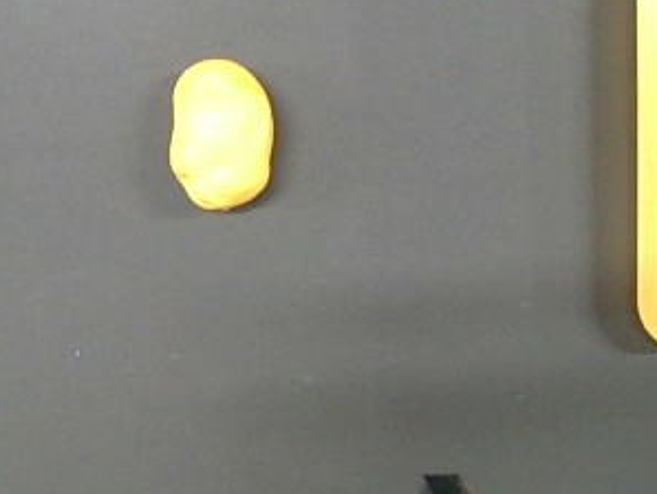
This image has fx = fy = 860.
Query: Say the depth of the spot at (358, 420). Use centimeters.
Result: Estimated at 61.0 centimeters.
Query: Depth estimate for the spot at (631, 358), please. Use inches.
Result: Estimated at 24.4 inches.
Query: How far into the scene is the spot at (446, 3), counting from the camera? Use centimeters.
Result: It's roughly 56.1 centimeters from the lens.
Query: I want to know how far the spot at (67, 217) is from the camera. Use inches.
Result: I'd say 22.2 inches.
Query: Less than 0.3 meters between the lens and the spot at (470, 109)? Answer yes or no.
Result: no
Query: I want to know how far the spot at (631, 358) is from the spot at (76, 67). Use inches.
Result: I get 16.8 inches.
